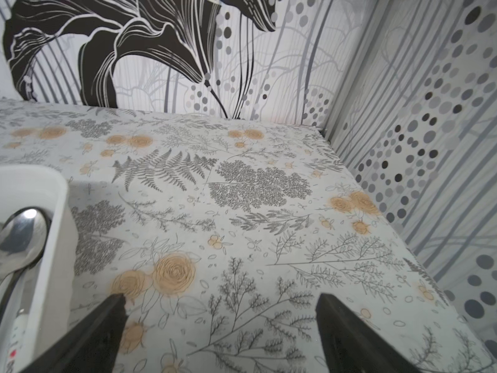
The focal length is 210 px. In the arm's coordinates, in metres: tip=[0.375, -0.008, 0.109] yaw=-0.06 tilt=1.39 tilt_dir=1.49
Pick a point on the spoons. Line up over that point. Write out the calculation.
Spoons: pixel (20, 235)
Where the gripper would land: (209, 369)
Gap right in the image ≈ -0.177 m
Gap up in the image ≈ 0.078 m
Image right, in the arm's axes = (cos(yaw), sin(yaw)) = (cos(-0.06), sin(-0.06)) = (0.998, -0.060)
Image up, in the arm's axes = (-sin(yaw), cos(yaw)) = (0.060, 0.998)
Move = gap right * image right + gap up * image up = -0.177 * (0.998, -0.060) + 0.078 * (0.060, 0.998) = (-0.172, 0.088) m
Target = tip + move = (0.375, -0.008) + (-0.172, 0.088) = (0.203, 0.080) m
Distance to move = sqrt((-0.172)^2 + 0.088^2) = 0.193 m
Already lined up (within 0.02 m)? 0.193 >= 0.02, so no
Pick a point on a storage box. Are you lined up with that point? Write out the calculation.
Storage box: pixel (61, 199)
Where the gripper would land: (209, 369)
Gap right in the image ≈ -0.125 m
Gap up in the image ≈ 0.078 m
Image right, in the arm's axes = (cos(yaw), sin(yaw)) = (cos(-0.06), sin(-0.06)) = (0.998, -0.060)
Image up, in the arm's axes = (-sin(yaw), cos(yaw)) = (0.060, 0.998)
Move = gap right * image right + gap up * image up = -0.125 * (0.998, -0.060) + 0.078 * (0.060, 0.998) = (-0.120, 0.085) m
Target = tip + move = (0.375, -0.008) + (-0.120, 0.085) = (0.255, 0.077) m
Distance to move = sqrt((-0.120)^2 + 0.085^2) = 0.147 m
Lined up (within 0.02 m)? 0.147 >= 0.02, so no
